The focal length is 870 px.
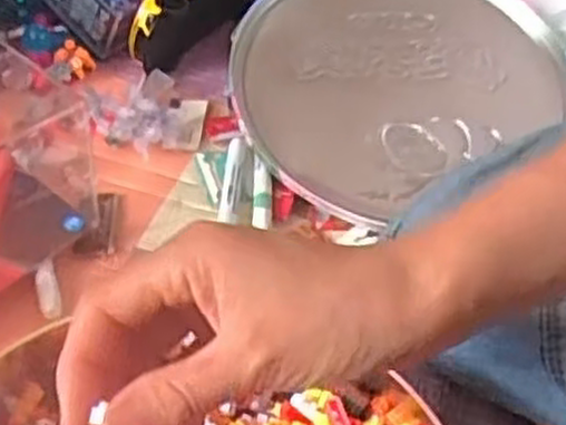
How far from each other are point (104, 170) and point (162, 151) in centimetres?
4.3

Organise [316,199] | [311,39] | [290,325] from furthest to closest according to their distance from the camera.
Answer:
[311,39], [316,199], [290,325]

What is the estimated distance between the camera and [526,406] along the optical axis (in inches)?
17.02

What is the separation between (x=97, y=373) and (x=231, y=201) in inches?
11.57

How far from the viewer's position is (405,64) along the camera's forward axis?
2.100ft

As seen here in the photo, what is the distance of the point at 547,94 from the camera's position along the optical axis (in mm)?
627

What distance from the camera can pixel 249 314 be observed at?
0.892 ft

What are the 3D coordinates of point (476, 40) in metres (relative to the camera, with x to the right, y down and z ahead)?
(0.145, -0.129, 0.652)

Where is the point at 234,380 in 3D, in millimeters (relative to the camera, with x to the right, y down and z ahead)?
(-15, 51, 269)

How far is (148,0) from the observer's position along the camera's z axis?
2.094 feet

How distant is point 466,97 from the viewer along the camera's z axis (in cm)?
63.1

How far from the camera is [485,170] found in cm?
44.9

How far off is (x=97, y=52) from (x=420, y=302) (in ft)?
1.54

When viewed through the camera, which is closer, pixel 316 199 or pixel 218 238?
pixel 218 238

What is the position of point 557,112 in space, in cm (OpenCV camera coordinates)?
(19.4, -7.1, 62.0)

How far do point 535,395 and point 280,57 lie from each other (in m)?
0.30

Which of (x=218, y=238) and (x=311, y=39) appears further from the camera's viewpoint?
(x=311, y=39)

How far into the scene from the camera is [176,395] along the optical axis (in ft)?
0.88

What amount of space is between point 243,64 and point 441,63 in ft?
0.49

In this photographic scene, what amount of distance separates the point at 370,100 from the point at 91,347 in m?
0.38

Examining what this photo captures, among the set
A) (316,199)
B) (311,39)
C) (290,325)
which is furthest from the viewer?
(311,39)

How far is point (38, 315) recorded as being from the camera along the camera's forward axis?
19.71 inches
